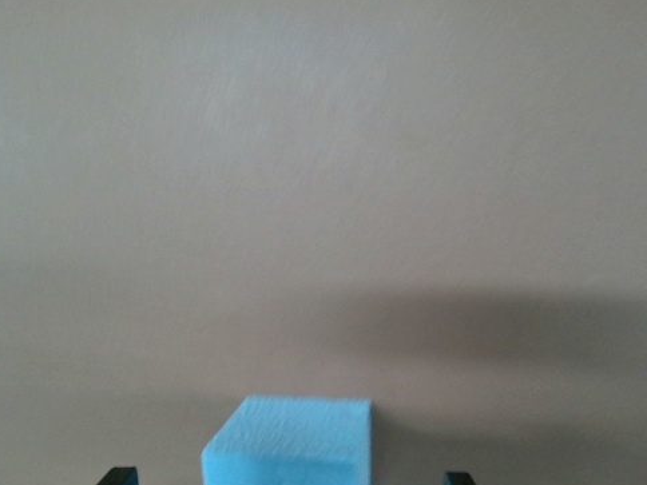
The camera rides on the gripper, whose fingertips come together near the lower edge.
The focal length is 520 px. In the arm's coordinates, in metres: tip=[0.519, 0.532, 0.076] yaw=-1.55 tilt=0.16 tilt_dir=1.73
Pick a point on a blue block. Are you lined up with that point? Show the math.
Blue block: at (286, 468)
Spot straight below the gripper: (312, 442)
Error right in the image ≈ -0.007 m
Error up in the image ≈ -0.006 m
Image right, in the arm's axes = (cos(yaw), sin(yaw)) = (cos(-1.55), sin(-1.55)) = (0.021, -1.000)
Image up, in the arm's axes = (-sin(yaw), cos(yaw)) = (1.000, 0.021)
Move = error right * image right + error up * image up = -0.007 * (0.021, -1.000) + (-0.006) * (1.000, 0.021) = (-0.006, 0.007) m
New position = tip + move = (0.519, 0.532) + (-0.006, 0.007) = (0.513, 0.539) m
Distance to move = sqrt((-0.006)^2 + 0.007^2) = 0.009 m
Lined up (within 0.02 m)? 0.009 < 0.02, so yes
